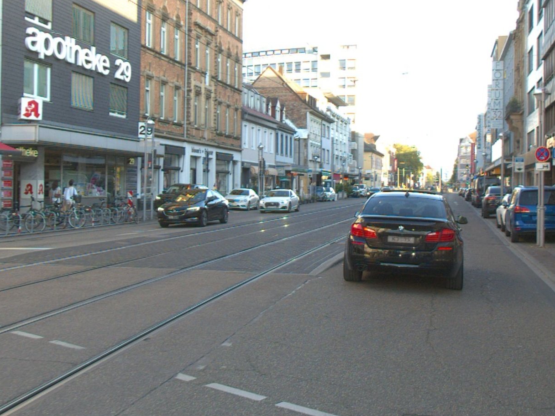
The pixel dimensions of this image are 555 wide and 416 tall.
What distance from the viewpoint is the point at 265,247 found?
18314 mm

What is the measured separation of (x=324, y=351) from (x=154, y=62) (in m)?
38.3

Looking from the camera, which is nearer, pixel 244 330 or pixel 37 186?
pixel 244 330

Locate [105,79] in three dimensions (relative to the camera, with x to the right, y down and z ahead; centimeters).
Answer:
(-873, -622, 3687)

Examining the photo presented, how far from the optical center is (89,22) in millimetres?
35414

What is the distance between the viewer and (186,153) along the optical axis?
48.6m

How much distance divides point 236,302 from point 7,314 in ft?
9.40

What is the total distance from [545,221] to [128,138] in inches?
820

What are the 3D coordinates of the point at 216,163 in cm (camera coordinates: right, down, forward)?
(-456, -318, 5438)

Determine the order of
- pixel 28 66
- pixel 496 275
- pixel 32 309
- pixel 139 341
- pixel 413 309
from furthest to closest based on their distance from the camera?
pixel 28 66 > pixel 496 275 > pixel 413 309 > pixel 32 309 > pixel 139 341

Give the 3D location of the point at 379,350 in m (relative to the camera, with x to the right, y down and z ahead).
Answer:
(0.98, 1.30, 7.14)

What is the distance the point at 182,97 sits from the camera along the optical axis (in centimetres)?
4798

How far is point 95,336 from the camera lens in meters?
7.34

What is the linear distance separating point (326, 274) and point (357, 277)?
1.67 metres

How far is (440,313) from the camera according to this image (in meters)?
9.48

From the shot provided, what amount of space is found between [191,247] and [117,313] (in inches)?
369

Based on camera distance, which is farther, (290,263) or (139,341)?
(290,263)

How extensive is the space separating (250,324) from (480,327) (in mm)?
2652

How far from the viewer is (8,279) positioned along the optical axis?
38.1ft

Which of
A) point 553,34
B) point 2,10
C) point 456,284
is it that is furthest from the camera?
point 553,34

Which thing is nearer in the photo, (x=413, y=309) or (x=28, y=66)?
(x=413, y=309)

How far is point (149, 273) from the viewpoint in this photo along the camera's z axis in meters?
12.7

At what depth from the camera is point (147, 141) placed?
38479 mm
